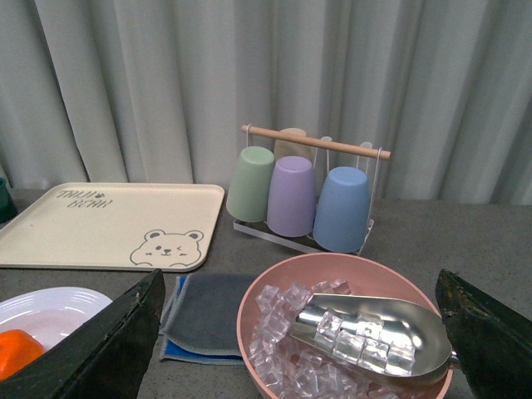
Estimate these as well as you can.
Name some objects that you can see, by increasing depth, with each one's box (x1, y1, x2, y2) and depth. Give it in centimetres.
clear ice cube: [385, 345, 416, 377]; 29.5 cm
clear ice cube: [358, 338, 389, 373]; 29.9 cm
clear ice cube: [332, 330, 367, 364]; 31.1 cm
clear ice cube: [356, 313, 384, 340]; 32.3 cm
clear ice cube: [314, 309, 342, 348]; 32.7 cm
clear ice cube: [255, 284, 279, 313]; 36.5 cm
clear ice cube: [331, 278, 352, 295]; 39.0 cm
pink bowl: [237, 253, 452, 399]; 39.3 cm
clear ice cube: [312, 280, 333, 293]; 39.5 cm
white plate: [0, 287, 112, 351]; 42.2 cm
dark gray cloth: [160, 273, 257, 364]; 42.6 cm
plastic cup: [313, 166, 370, 253]; 45.6 cm
plastic cup: [267, 155, 316, 237]; 47.9 cm
plastic cup: [226, 146, 274, 223]; 51.6 cm
cup drying rack: [233, 124, 391, 256]; 55.3 cm
plastic cup: [273, 128, 312, 161]; 57.9 cm
beige bear tray: [0, 183, 224, 272]; 62.0 cm
plastic cup: [0, 178, 18, 223]; 64.9 cm

